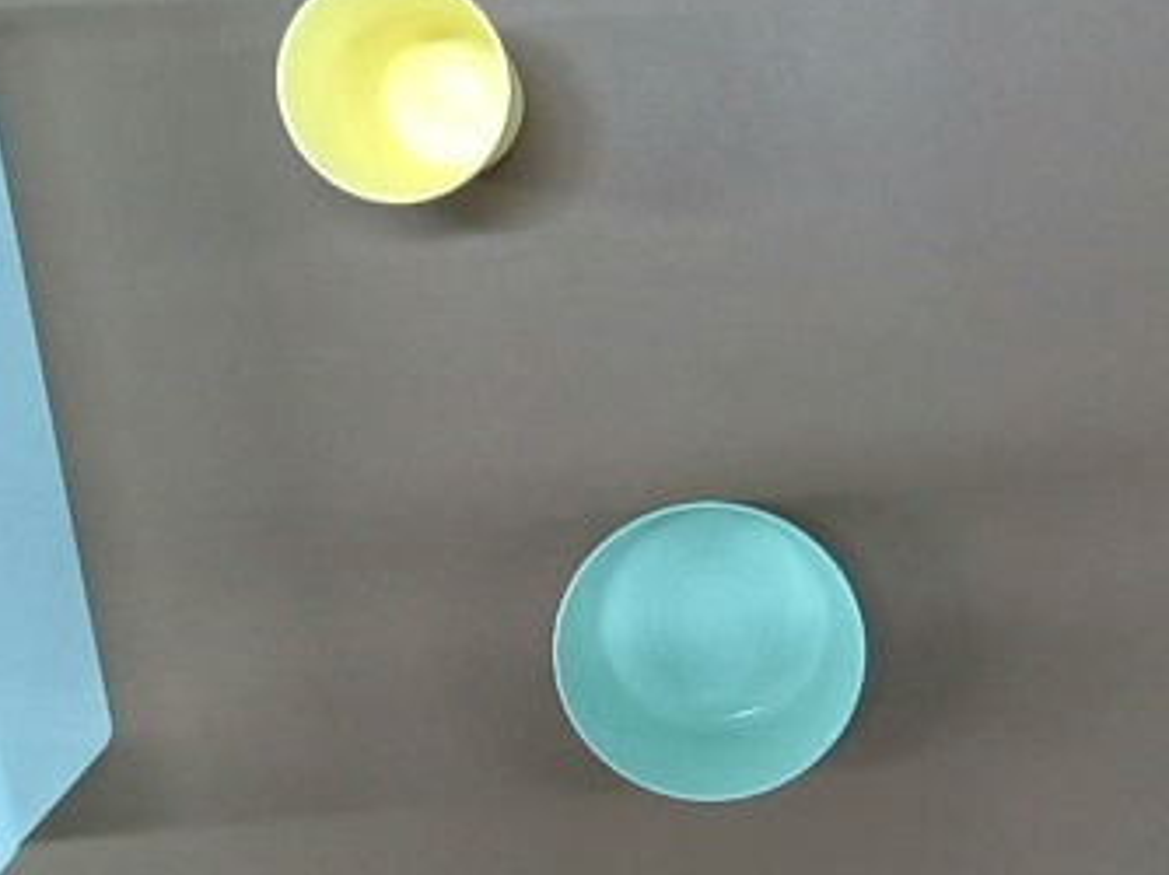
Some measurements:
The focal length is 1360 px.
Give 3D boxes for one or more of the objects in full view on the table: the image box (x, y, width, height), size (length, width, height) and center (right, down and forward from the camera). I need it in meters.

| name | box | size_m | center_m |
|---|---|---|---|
| teal bowl | [553, 500, 315, 302] | [0.119, 0.111, 0.033] | [0.051, 0.086, 0.547] |

